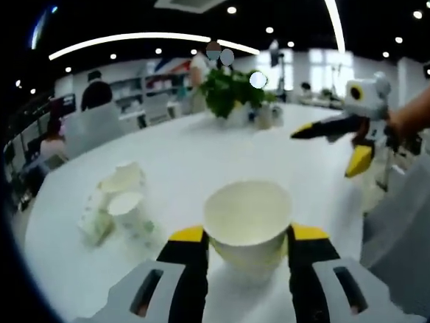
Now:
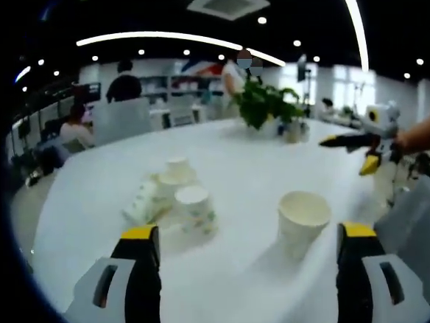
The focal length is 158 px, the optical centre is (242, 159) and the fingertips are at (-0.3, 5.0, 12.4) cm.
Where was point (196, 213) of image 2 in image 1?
[128, 225]
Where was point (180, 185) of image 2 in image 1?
[118, 192]
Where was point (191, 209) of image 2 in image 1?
[122, 221]
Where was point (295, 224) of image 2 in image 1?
[229, 246]
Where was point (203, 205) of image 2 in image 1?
[134, 215]
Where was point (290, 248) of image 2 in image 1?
[241, 273]
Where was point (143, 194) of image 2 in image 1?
[91, 205]
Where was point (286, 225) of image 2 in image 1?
[218, 246]
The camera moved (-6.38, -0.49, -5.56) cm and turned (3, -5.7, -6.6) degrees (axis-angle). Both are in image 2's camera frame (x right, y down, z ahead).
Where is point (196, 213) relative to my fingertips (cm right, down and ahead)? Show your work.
In image 1: (128, 225)
Lens distortion: too large to triangulate
Depth ≈ 20.1 cm
Right of the camera ≈ -6.3 cm
Down from the camera ≈ 7.4 cm
Offset = (right, down, depth) − fingertips = (-6.3, 7.4, 20.1) − (-0.3, 5.0, 12.4) = (-6.0, 2.4, 7.7) cm
Between the fingers? no
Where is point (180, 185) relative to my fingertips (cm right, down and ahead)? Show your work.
In image 1: (118, 192)
Lens distortion: too large to triangulate
Depth ≈ 23.9 cm
Right of the camera ≈ -10.0 cm
Down from the camera ≈ 4.1 cm
Offset = (right, down, depth) − fingertips = (-10.0, 4.1, 23.9) − (-0.3, 5.0, 12.4) = (-9.7, -0.9, 11.5) cm
Between the fingers? no
